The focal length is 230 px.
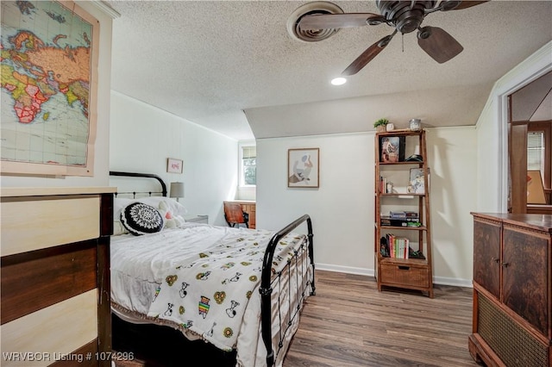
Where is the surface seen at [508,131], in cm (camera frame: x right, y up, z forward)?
(225, 50, 226)

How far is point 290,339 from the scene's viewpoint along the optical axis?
74.8 inches

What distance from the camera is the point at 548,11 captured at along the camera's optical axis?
1.44 meters

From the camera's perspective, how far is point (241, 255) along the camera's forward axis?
191cm

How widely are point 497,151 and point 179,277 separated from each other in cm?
309

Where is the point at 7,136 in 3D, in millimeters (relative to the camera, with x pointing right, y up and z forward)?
(-1190, 208, 1034)

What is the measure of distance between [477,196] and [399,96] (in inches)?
65.9

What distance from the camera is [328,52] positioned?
6.33 feet

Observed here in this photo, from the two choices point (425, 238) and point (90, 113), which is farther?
point (425, 238)

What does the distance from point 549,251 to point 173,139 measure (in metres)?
4.19

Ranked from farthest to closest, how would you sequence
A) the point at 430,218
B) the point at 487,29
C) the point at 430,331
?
the point at 430,218 > the point at 430,331 > the point at 487,29

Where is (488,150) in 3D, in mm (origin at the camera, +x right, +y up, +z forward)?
(2373, 371, 2607)

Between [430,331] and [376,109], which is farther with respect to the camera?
[376,109]

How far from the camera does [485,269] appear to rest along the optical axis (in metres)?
1.67

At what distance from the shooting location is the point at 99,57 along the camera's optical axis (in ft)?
4.76

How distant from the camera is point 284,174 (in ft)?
12.9

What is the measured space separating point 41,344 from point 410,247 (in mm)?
3646

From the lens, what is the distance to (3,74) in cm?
102

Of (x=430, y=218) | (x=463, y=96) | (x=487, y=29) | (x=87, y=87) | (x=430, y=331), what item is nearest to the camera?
(x=87, y=87)

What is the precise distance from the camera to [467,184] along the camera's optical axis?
10.2 feet

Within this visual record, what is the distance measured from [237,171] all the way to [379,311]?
452cm

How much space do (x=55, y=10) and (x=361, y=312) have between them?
10.7 feet
